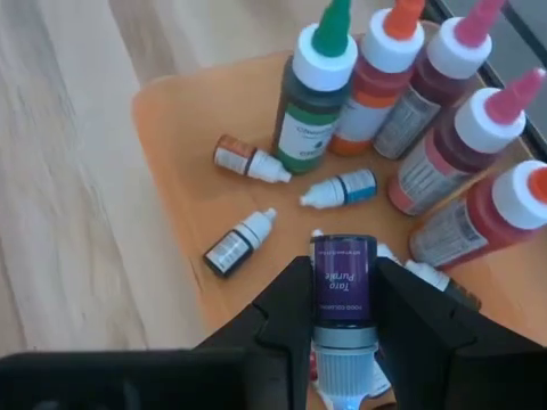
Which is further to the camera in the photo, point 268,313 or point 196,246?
point 196,246

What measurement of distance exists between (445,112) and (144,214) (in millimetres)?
181

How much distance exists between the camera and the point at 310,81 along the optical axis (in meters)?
0.165

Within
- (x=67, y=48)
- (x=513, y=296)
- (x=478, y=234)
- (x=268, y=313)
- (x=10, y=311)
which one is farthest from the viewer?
(x=67, y=48)

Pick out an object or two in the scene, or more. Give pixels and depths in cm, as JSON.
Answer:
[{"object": "orange tray", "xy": [174, 108], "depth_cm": 18.9}, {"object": "purple dropper bottle", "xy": [340, 286], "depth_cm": 9.2}]

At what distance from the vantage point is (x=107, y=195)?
228 mm

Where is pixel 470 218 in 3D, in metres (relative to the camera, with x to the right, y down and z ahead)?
(0.093, 0.006, 0.167)

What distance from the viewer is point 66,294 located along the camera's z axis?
206 mm

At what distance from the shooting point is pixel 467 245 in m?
0.177

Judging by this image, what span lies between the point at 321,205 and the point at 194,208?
0.077 meters

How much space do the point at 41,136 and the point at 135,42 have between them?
3.57 inches

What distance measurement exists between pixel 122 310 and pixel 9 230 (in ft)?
0.254

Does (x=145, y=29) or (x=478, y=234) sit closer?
(x=478, y=234)

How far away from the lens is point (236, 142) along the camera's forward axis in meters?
0.224

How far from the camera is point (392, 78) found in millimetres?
179

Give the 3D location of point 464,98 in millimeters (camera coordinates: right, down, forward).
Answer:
(111, -62, 206)

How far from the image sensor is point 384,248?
218mm

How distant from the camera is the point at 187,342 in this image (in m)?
0.202
